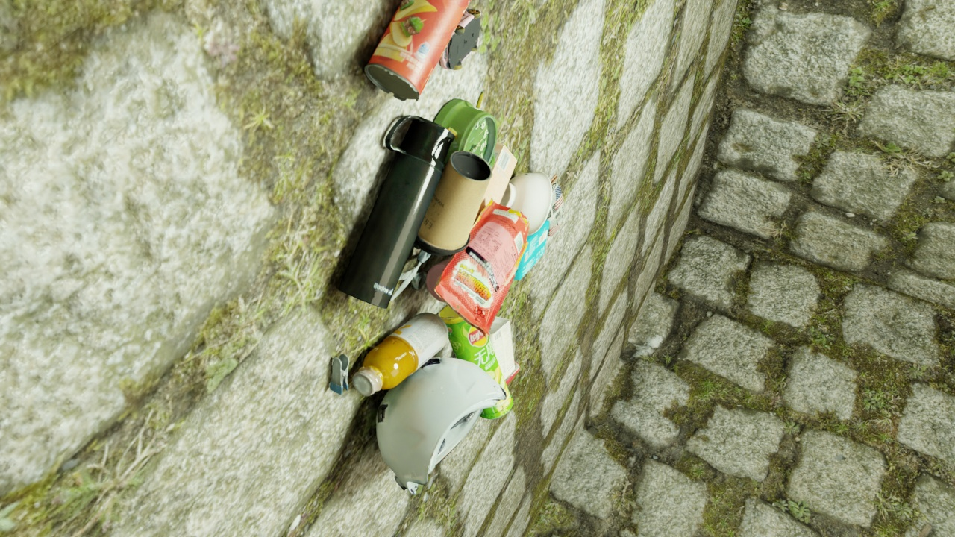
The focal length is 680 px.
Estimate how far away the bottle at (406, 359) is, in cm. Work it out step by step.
Opposite edges: (355, 389), (443, 321)
Physical span across the line of sight ≈ 16.8 cm
Apparent span = √((443 - 355)² + (389 - 321)²) = 111 px
Distance = focal length · physical span / apparent span = 680 · 16.8 / 111 = 102.9 cm
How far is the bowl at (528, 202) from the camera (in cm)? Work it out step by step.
Opposite edges: (528, 172), (528, 234)
Physical span across the line of sight ≈ 11.0 cm
Apparent span = 234 - 172 = 62 px
Distance = focal length · physical span / apparent span = 680 · 11.0 / 62 = 120.6 cm
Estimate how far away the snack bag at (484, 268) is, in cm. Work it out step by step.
Opposite edges: (525, 217), (453, 310)
Physical span across the line of sight ≈ 18.6 cm
Apparent span = √((525 - 453)² + (310 - 217)²) = 118 px
Distance = focal length · physical span / apparent span = 680 · 18.6 / 118 = 107.2 cm
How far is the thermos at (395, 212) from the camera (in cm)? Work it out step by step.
Opposite edges: (424, 118), (363, 301)
Physical span across the line of sight ≈ 24.7 cm
Apparent span = √((424 - 363)² + (301 - 118)²) = 193 px
Distance = focal length · physical span / apparent span = 680 · 24.7 / 193 = 87.0 cm
